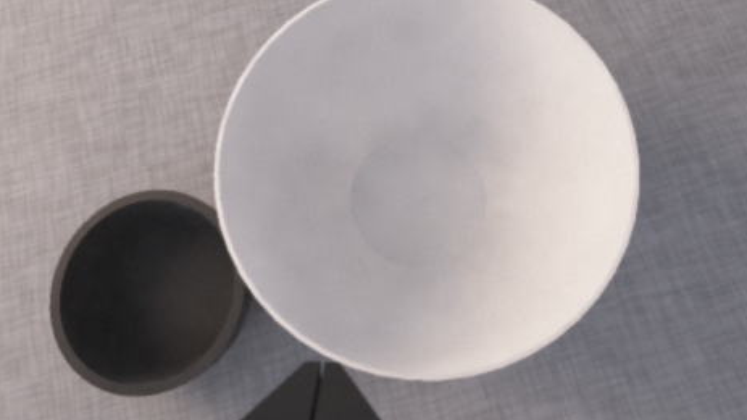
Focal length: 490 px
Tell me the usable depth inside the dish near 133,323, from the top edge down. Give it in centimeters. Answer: Around 2.2 cm
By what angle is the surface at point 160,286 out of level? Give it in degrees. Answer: Around 0°
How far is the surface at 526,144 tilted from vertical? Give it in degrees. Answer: Around 43°
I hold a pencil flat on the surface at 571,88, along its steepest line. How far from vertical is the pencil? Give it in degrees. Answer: Around 11°
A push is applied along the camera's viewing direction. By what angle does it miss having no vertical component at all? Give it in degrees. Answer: Around 78°
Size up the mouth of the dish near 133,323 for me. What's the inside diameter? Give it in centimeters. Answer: Around 6.1 cm
